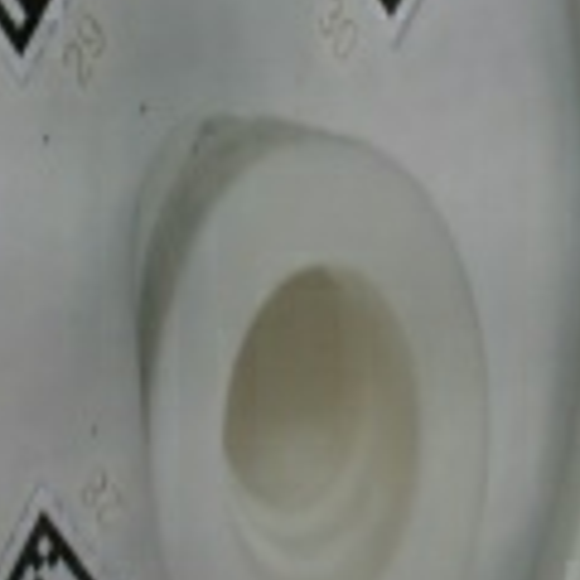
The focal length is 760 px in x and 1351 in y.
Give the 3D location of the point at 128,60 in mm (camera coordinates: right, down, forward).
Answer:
(-38, -30, 176)

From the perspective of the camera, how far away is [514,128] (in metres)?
0.198

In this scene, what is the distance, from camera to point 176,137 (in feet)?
0.587

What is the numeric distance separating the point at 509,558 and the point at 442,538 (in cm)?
11.5

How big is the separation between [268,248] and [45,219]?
9.9cm

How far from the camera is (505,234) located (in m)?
0.199

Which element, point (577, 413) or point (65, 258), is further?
point (577, 413)

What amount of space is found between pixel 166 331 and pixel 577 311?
14.5cm

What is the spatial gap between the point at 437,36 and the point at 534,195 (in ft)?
0.114

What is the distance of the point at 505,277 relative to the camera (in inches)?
7.89

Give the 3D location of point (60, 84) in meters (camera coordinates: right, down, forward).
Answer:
(-0.053, -0.027, 0.173)

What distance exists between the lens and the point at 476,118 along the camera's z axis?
0.195 metres

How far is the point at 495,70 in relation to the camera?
0.640 feet

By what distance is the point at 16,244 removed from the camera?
0.174m

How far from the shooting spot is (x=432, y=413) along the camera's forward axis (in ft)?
0.325

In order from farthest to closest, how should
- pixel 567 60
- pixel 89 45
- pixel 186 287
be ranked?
pixel 567 60 > pixel 89 45 > pixel 186 287

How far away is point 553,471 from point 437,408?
0.119 meters

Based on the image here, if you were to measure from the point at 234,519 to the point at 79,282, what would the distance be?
9.5 centimetres

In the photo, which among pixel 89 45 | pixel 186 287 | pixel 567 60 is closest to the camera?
pixel 186 287

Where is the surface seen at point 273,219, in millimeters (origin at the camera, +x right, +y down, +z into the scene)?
(-2, -5, 92)

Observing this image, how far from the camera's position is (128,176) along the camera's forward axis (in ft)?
0.584

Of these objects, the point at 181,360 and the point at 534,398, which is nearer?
the point at 181,360

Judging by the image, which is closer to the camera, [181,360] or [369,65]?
[181,360]
